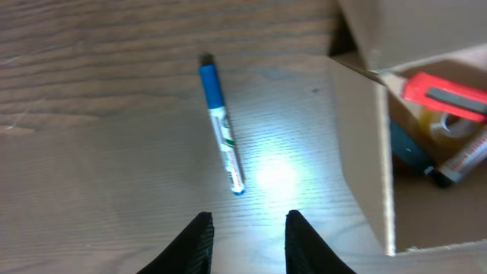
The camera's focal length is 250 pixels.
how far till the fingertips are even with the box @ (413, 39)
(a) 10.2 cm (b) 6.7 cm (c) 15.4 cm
b
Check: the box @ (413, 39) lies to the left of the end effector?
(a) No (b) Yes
a
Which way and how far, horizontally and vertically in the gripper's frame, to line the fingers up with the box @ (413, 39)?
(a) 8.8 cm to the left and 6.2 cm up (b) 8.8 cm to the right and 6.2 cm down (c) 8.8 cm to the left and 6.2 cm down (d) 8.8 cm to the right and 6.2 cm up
d
